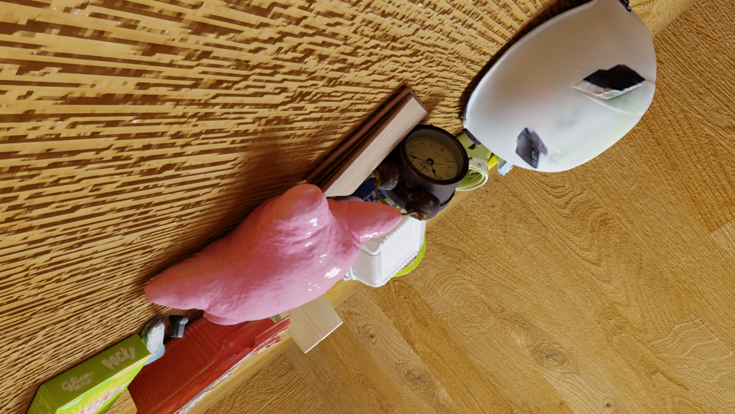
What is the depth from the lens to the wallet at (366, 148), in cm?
45.3
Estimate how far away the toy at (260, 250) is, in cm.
41.7
